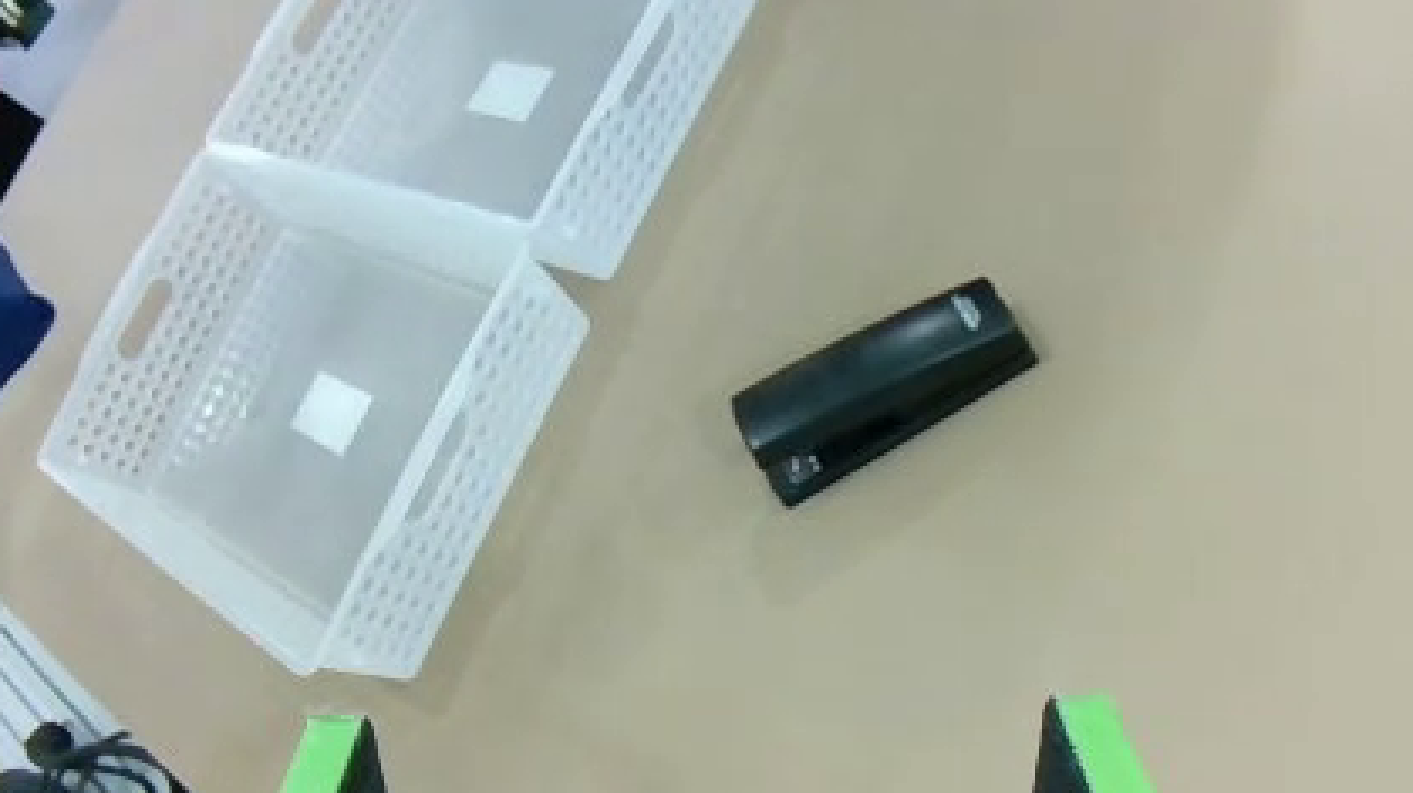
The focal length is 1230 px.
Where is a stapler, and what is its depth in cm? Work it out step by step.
Location: (885, 389)
Endpoints: (753, 457), (1009, 308)
Span in the image = sqrt((1009 - 753)^2 + (457 - 308)^2) = 296 px
Real span ≈ 11.3 cm
Distance = focal length * real span / span in the image = 1230 * 11.3 / 296 = 47.0 cm
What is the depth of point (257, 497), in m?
0.652
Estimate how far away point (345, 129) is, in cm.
73.9
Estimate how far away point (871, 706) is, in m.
0.452
